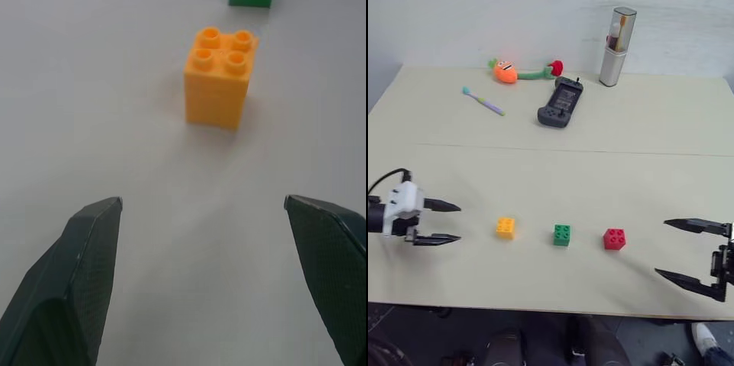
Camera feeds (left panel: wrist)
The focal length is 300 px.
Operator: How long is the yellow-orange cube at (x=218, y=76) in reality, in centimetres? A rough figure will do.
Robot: Around 5 centimeters
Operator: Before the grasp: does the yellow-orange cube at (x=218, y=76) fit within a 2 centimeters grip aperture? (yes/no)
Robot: No
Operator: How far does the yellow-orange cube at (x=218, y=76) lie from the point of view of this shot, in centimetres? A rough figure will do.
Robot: Around 14 centimeters
